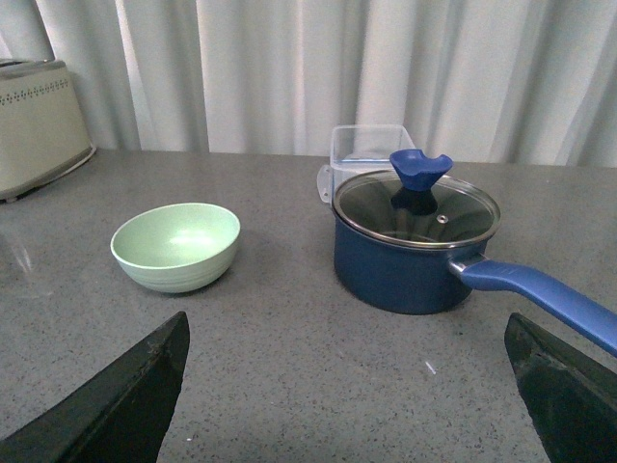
- the green bowl at (x=174, y=248) width across: 12.4 cm
- the green bowl at (x=174, y=248) vs the long handle at (x=483, y=274) farther: The green bowl
- the blue knob at (x=418, y=171) real width: 4.8 cm
- the blue knob at (x=418, y=171) distance from lens: 36.2 cm
